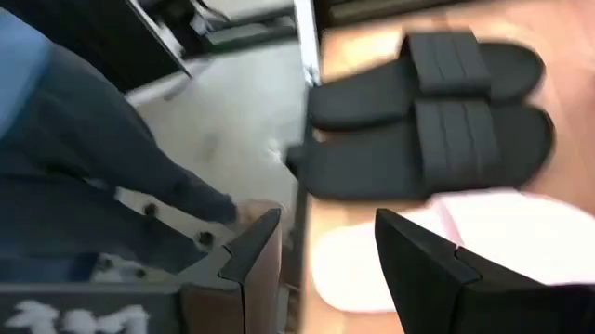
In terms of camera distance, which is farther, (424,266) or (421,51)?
(421,51)

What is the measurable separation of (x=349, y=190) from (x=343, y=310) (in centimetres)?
11.5

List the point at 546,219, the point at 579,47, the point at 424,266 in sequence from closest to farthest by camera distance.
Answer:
the point at 424,266
the point at 546,219
the point at 579,47

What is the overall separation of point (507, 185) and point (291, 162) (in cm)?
22.6

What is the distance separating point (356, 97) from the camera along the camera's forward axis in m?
0.360

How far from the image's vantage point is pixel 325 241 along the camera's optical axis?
30.7 centimetres

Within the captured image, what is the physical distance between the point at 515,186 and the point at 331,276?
0.626ft

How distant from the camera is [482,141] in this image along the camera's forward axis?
27.8cm

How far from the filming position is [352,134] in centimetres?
35.4

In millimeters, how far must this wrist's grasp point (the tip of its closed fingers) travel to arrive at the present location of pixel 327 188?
214

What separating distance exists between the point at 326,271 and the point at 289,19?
15.91 inches

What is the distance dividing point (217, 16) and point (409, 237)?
574mm

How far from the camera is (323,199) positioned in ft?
1.081

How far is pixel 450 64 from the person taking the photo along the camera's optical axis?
0.313m

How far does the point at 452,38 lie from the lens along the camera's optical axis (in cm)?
32.9

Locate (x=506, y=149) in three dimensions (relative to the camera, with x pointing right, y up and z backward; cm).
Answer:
(20.1, 1.8, -28.8)

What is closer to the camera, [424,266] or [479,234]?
[424,266]

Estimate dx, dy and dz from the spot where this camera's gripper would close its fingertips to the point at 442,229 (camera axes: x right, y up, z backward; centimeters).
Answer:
(12.5, -3.9, -17.2)

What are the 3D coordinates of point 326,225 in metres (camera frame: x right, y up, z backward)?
(0.031, -0.062, -0.326)

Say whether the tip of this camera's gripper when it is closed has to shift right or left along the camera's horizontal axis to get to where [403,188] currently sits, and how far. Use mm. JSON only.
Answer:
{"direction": "right", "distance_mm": 94}

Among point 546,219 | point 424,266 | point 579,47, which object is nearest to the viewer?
point 424,266

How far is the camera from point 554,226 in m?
0.247

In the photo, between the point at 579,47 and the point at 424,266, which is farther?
the point at 579,47

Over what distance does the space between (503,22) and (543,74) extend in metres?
0.119

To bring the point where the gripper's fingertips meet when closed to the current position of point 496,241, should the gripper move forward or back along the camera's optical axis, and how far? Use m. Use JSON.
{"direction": "forward", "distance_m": 0.145}

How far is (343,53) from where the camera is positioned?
44.5 cm

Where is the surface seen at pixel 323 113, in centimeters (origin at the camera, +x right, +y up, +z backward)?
(3.0, 6.6, -36.4)
